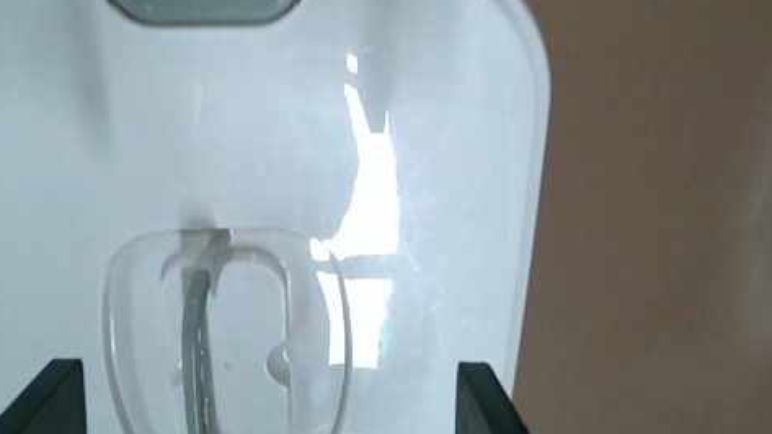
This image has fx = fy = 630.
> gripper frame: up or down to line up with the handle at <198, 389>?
down
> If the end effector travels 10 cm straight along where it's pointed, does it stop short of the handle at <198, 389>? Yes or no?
no
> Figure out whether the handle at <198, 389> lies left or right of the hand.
left
